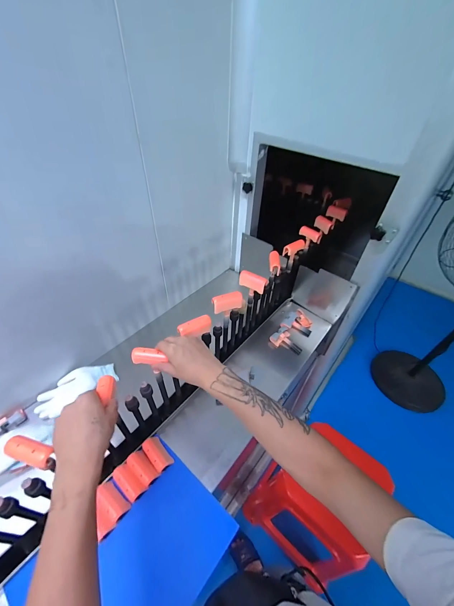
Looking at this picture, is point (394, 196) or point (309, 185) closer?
point (394, 196)

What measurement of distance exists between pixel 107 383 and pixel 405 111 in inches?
32.86

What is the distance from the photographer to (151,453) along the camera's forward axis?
1.897 ft

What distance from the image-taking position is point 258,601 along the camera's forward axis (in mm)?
418

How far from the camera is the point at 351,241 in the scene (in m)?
1.19

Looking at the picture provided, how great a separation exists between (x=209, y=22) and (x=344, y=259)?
3.453ft

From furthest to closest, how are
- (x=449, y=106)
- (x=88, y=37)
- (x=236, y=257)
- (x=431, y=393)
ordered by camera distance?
(x=431, y=393), (x=236, y=257), (x=88, y=37), (x=449, y=106)

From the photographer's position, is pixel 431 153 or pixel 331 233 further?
pixel 331 233

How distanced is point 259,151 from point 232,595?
104.0 cm

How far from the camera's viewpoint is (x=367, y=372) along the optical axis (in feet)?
5.76

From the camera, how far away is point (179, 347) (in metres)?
0.46

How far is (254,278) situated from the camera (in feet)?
2.28

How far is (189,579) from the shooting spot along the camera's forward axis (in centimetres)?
48.4

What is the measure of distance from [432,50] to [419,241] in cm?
91.8

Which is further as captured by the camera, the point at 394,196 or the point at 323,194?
the point at 323,194

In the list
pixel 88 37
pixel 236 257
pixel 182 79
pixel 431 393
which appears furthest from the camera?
pixel 431 393

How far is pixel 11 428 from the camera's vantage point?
2.105 ft

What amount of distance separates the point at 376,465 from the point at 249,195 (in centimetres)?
104.3

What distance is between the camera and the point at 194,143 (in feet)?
2.73

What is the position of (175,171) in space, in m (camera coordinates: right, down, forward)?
(-0.180, -0.462, 0.882)

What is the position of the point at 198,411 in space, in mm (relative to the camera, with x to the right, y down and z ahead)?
(-90, 344, 798)

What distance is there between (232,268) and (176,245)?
277mm

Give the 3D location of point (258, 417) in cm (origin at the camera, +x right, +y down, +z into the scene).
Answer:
(5.1, 18.5, 40.5)
